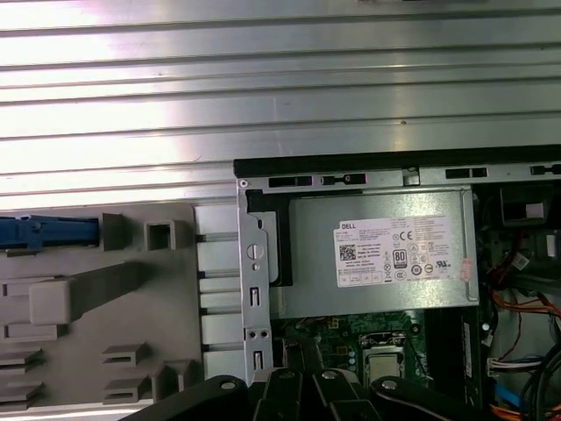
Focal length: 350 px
Prompt: What's the distance from my viewpoint to the spot at pixel [224, 121]? Roughly is fine.
Response: Looks like 15 inches.

Prompt: is the spot at pixel [504, 235] further away than 22 inches from cam
True or false?
Response: false

Prompt: Could you work out the distance between the spot at pixel [39, 43] and the spot at pixel [32, 165]? Roughly is fine.
Response: The distance is about 5 inches.

